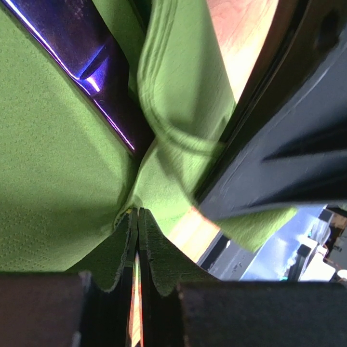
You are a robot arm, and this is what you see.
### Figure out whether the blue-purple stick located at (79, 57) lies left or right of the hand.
left

